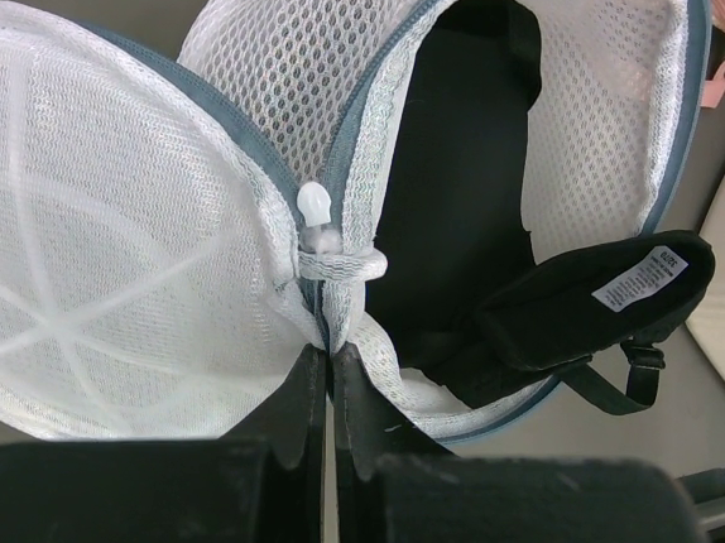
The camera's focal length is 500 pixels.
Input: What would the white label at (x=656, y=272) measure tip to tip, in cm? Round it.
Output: 3
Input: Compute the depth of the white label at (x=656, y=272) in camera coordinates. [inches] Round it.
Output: 7
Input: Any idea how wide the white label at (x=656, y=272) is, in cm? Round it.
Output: 1
